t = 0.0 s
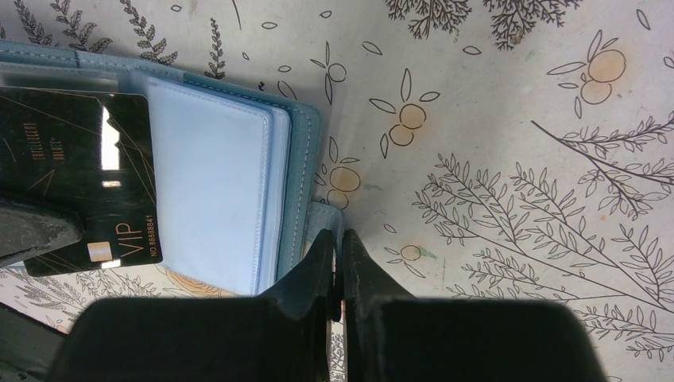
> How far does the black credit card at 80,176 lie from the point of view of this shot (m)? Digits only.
0.138
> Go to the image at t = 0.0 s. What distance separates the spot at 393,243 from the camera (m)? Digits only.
0.149
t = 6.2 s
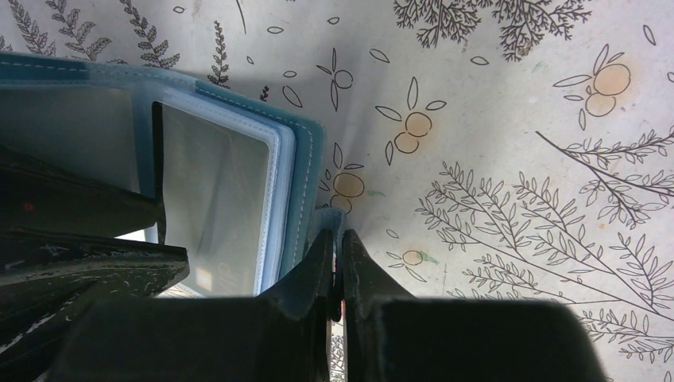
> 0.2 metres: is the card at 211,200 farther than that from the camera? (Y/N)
N.
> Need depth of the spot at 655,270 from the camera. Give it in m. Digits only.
0.131
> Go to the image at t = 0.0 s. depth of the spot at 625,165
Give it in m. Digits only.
0.116
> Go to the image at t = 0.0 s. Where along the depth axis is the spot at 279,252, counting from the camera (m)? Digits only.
0.149
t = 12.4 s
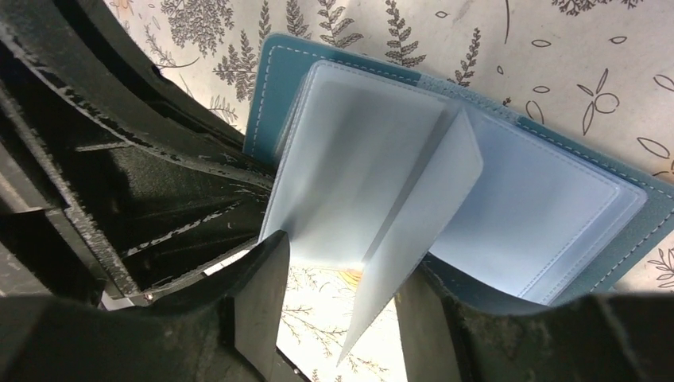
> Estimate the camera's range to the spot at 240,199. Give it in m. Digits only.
0.132
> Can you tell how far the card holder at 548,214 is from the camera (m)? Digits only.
0.122
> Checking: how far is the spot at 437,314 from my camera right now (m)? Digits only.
0.071
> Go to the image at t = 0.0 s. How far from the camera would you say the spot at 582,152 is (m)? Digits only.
0.117
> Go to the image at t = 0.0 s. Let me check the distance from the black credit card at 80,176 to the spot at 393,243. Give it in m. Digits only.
0.132
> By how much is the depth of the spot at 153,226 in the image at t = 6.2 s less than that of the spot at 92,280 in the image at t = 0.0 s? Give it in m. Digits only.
0.053
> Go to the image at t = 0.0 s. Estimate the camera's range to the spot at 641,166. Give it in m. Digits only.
0.115
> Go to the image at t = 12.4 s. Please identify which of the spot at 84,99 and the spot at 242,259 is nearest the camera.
spot at 84,99
